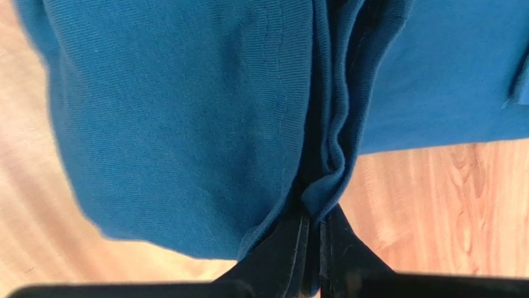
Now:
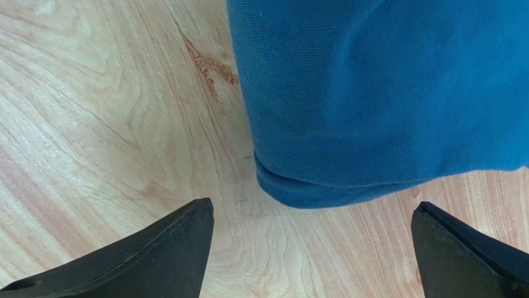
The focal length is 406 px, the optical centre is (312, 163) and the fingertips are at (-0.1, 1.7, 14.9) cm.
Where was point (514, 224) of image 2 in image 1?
[410, 227]
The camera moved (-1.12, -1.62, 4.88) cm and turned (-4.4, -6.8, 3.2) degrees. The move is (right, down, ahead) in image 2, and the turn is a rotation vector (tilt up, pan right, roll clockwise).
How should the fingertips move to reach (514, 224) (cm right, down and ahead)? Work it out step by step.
In image 1: (410, 227)
Lens distortion: small
Corrected for the turn = (410, 227) rotated by (4.4, 6.8, -3.2) degrees = (464, 190)
Disparity in x = 464 - 514 = -50 px
Pixels from centre = 464 - 312 = 152 px
Depth = (focal length * move right - pixels from centre * move ahead) / disparity = (406 * (-1.12) - 152 * 4.88) / (-50) = (-454.72 - 741.76) / (-50) = -1196.48 / (-50) = 23.9 cm
Right of the camera = (x - centre x) * depth / focal length = (514 - 312) * 23.9 / 406 = 11.9 cm
Down from the camera = (y - centre y) * depth / focal length = (224 - 163) * 23.9 / 406 = 3.6 cm
From the fingertips = (right, down, depth) - fingertips = (11.9, 3.6, 23.9) - (-0.1, 1.7, 14.9) = (12.0, 1.9, 9.0) cm
Would the fingertips close on that exact spot? no
